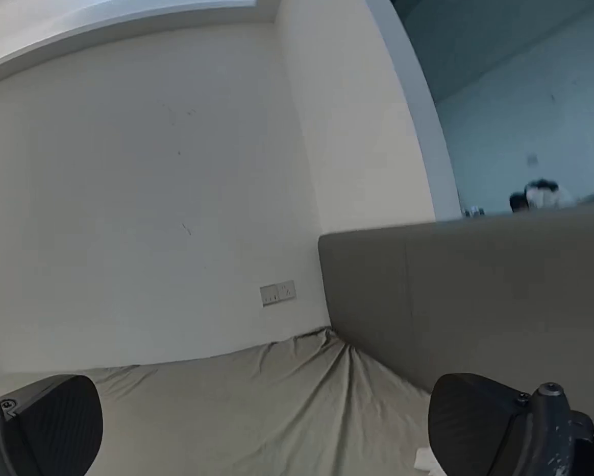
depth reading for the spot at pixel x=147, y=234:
1.3 metres
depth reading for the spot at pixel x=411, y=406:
0.7 metres
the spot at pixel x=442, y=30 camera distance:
4.4 metres
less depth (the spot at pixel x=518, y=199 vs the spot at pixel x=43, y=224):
the spot at pixel x=43, y=224
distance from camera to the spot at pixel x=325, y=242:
1.4 metres
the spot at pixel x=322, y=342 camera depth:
1.3 metres
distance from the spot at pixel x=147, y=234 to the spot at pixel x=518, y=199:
3.4 metres
